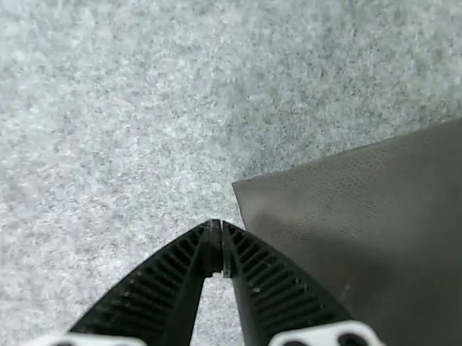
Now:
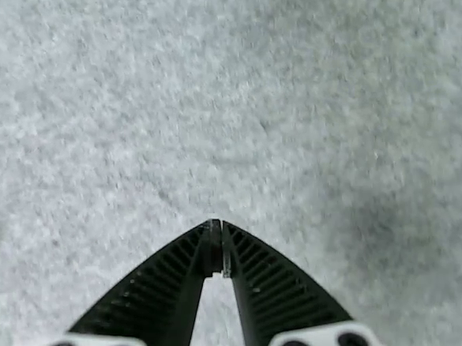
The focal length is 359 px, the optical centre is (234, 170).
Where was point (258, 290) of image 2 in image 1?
on the gripper
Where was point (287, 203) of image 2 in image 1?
hidden
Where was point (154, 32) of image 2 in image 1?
[166, 113]
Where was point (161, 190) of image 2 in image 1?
hidden
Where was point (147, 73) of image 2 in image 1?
[153, 163]
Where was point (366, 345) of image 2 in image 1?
on the gripper
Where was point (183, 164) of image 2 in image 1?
hidden
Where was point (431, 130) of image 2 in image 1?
out of view
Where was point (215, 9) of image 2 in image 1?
[249, 90]
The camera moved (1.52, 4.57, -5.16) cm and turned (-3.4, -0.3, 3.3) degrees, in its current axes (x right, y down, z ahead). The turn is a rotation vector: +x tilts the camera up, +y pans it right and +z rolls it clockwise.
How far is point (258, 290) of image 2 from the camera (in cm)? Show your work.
Match in image 1: it moves with the camera, so can't triangulate
Depth: about 9.4 cm
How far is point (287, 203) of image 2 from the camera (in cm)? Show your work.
Match in image 1: hidden, so can't triangulate
Depth: about 22.1 cm
